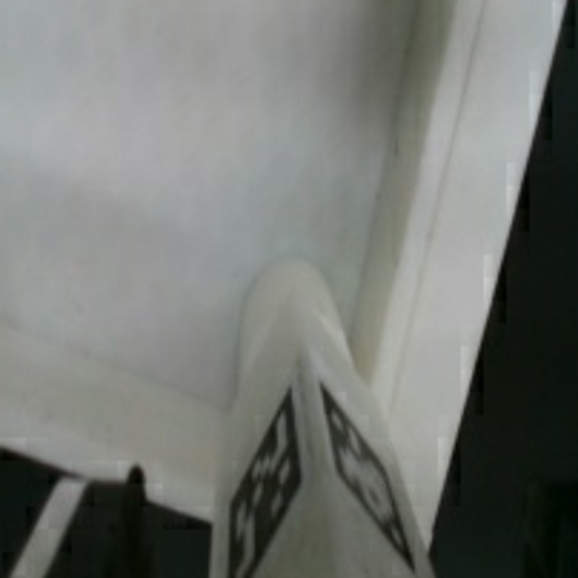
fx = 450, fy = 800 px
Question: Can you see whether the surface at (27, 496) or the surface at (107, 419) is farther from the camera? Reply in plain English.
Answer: The surface at (27, 496).

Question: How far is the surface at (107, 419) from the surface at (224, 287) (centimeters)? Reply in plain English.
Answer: Best guess: 4.0cm.

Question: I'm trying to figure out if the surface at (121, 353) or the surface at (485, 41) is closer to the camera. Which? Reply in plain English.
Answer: Should be the surface at (485, 41).

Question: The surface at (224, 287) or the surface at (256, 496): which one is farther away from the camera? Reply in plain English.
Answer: It would be the surface at (224, 287).

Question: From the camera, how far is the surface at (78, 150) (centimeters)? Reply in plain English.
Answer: 13.3cm from the camera.

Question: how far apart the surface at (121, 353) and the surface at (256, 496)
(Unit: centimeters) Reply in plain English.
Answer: Estimated: 7.4cm.

